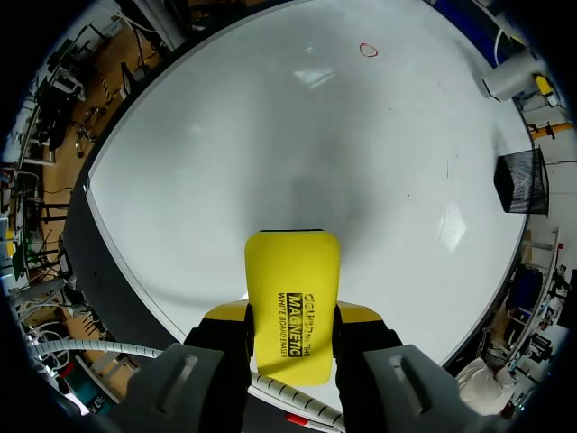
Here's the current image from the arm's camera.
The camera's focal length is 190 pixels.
Please tell me whether the surface at <375, 121> or the eraser located at <294, 302> is farther from the camera.
the surface at <375, 121>
From where this photo was taken, how far away is the surface at <420, 326>? Measure in metres. No need to be exact.
approximately 0.16 m
Estimate depth: the surface at <421, 126>. Measure in metres. No need to be exact.
approximately 0.15 m
Estimate how far from the lens the surface at <406, 211> is. Measure in metres. No need to be exact.
approximately 0.15 m
